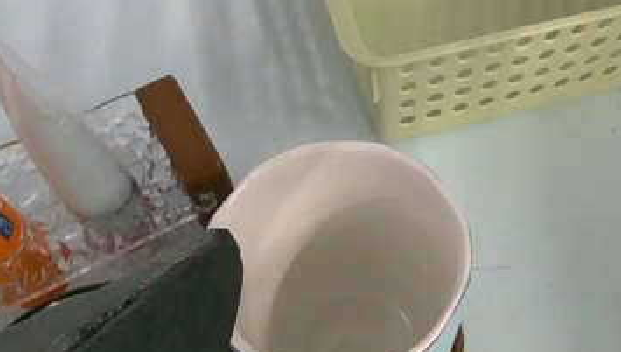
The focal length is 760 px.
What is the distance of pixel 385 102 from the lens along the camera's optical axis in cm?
38.0

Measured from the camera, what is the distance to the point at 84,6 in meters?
0.497

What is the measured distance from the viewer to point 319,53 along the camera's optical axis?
46.0 centimetres

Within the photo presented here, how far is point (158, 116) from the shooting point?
13.84 inches

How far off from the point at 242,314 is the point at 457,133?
22.0 centimetres

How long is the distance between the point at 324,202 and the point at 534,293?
0.154 m

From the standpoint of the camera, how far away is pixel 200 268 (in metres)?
0.135

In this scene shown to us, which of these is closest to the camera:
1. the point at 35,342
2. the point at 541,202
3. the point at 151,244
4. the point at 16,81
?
the point at 35,342

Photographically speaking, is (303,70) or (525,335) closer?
(525,335)

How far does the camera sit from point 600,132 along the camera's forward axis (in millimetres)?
408

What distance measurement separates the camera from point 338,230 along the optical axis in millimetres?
281

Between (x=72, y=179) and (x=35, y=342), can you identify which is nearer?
(x=35, y=342)

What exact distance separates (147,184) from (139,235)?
2.2 centimetres

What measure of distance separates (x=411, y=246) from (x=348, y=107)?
0.172 metres

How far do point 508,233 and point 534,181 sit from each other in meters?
0.036

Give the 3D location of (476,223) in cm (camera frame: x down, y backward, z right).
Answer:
(2.5, -39.0, 8.8)

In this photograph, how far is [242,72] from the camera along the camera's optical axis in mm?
457

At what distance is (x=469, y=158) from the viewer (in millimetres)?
411

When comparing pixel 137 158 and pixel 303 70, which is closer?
pixel 137 158

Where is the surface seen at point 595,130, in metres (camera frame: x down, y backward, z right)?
(-0.026, -0.410, 0.163)

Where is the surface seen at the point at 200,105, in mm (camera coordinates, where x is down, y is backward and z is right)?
(-40, -449, -60)

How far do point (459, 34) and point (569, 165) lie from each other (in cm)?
11.0

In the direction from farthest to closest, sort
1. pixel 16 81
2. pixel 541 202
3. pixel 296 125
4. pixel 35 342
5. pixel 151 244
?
pixel 296 125 > pixel 541 202 > pixel 151 244 > pixel 16 81 > pixel 35 342
